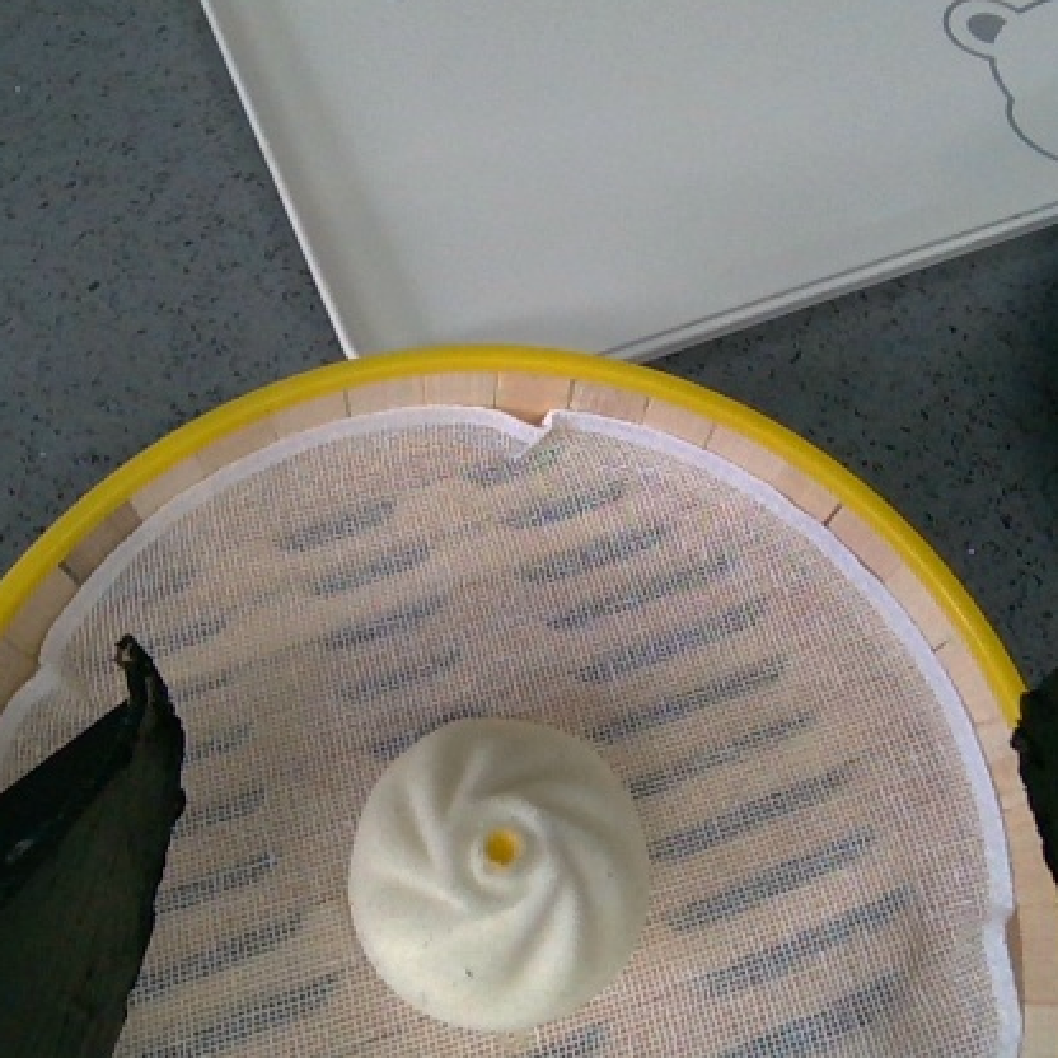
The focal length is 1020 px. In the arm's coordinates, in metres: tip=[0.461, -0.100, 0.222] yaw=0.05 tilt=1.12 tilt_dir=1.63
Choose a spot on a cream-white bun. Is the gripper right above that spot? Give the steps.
Cream-white bun: pixel (499, 871)
Spot straight below the gripper: (551, 920)
Offset right in the picture: about -0.009 m
Offset up in the picture: about 0.007 m
Picture right, in the arm's axes = (cos(yaw), sin(yaw)) = (cos(0.05), sin(0.05)) = (0.999, 0.050)
Picture up, in the arm's axes = (-sin(yaw), cos(yaw)) = (-0.050, 0.999)
Move = offset right * picture right + offset up * picture up = -0.009 * (0.999, 0.050) + 0.007 * (-0.050, 0.999) = (-0.009, 0.007) m
Goal = tip + move = (0.461, -0.100) + (-0.009, 0.007) = (0.452, -0.093) m
Length of the move = sqrt((-0.009)^2 + 0.007^2) = 0.011 m
Lined up (within 0.02 m)? 0.011 < 0.02, so yes
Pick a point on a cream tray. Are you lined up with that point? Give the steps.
Cream tray: pixel (708, 90)
Spot straight below the gripper: (551, 920)
Offset right in the picture: about 0.060 m
Offset up in the picture: about 0.283 m
Picture right, in the arm's axes = (cos(yaw), sin(yaw)) = (cos(0.05), sin(0.05)) = (0.999, 0.050)
Picture up, in the arm's axes = (-sin(yaw), cos(yaw)) = (-0.050, 0.999)
Move = offset right * picture right + offset up * picture up = 0.060 * (0.999, 0.050) + 0.283 * (-0.050, 0.999) = (0.046, 0.286) m
Goal = tip + move = (0.461, -0.100) + (0.046, 0.286) = (0.507, 0.186) m
Length of the move = sqrt(0.046^2 + 0.286^2) = 0.290 m
Lined up (within 0.02 m)? 0.290 >= 0.02, so no
